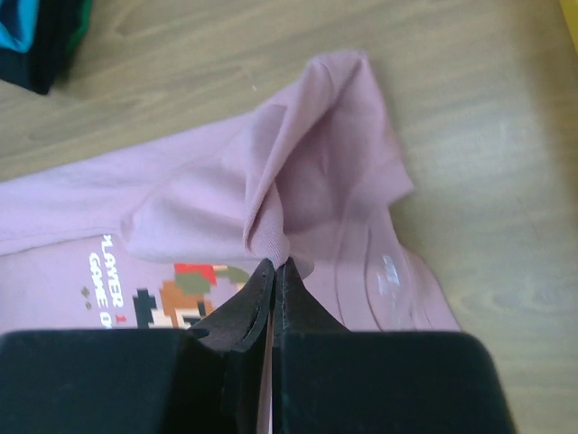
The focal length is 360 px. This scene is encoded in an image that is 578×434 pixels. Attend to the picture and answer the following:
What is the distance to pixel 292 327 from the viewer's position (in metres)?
0.076

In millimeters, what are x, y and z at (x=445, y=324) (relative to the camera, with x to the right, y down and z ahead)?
(109, 74, 250)

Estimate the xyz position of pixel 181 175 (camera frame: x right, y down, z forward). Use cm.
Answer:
(-8.1, -3.2, 26.4)

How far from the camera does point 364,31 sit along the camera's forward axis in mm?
256

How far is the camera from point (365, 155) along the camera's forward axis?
25.3 cm

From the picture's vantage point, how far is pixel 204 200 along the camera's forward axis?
0.775 ft

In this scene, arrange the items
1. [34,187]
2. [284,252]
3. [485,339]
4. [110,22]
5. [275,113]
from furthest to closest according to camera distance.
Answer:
[34,187]
[110,22]
[485,339]
[275,113]
[284,252]

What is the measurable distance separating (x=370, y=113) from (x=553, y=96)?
0.112m

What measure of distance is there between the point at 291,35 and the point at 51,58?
21.7 centimetres

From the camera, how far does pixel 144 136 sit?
0.327 metres

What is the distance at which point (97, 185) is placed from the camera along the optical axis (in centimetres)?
34.5

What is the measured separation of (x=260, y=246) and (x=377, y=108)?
15.4 cm

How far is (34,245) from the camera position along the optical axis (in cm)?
38.2

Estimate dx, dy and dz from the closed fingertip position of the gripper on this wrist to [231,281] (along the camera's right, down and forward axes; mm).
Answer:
(-46, 34, 159)

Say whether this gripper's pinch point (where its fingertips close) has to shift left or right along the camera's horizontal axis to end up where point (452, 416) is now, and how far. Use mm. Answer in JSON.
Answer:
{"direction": "right", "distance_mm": 18}

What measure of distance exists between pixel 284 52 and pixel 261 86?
3.1 centimetres

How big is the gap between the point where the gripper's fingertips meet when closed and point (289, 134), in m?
0.074

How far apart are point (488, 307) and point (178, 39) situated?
12.78 inches

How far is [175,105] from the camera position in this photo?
313 millimetres

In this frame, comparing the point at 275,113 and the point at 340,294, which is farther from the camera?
the point at 340,294

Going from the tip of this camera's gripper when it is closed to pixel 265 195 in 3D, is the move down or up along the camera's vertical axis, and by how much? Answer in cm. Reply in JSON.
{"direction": "up", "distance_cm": 3.0}

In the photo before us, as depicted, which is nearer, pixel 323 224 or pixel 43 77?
pixel 323 224

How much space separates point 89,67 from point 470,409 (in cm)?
41.0

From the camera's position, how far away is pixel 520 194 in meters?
0.231

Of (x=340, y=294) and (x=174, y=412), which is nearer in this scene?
(x=174, y=412)

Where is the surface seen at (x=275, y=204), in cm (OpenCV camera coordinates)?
(-0.7, -0.6, 15.6)

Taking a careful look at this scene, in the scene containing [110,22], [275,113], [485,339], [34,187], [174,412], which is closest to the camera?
[174,412]
